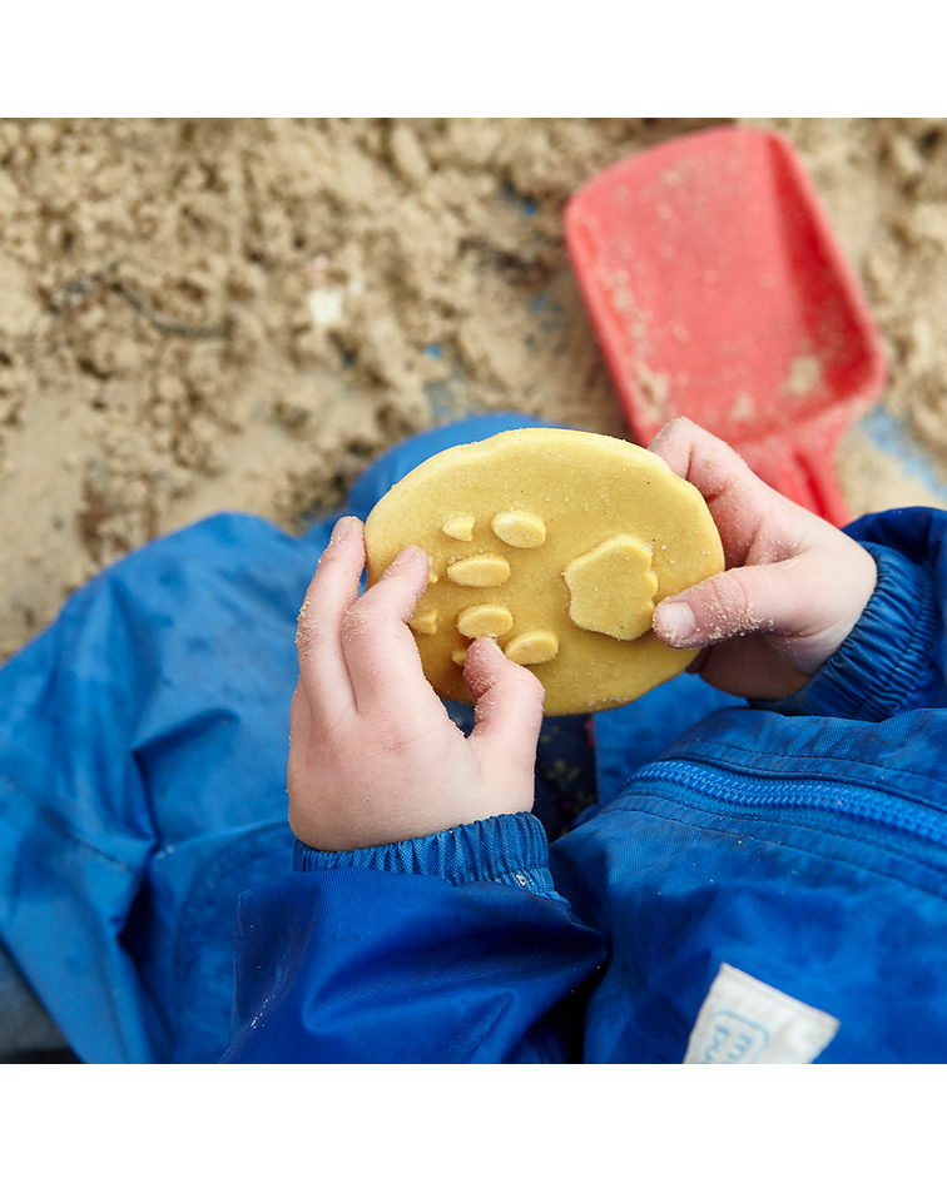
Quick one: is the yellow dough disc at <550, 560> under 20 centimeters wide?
yes

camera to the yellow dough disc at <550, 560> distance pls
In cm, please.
Close to 37.4 centimeters.

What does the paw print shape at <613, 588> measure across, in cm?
Approximately 2.8 centimeters.

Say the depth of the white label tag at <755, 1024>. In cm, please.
30.1 centimeters from the camera.

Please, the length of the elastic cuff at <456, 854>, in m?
It measures roughly 0.074 meters.

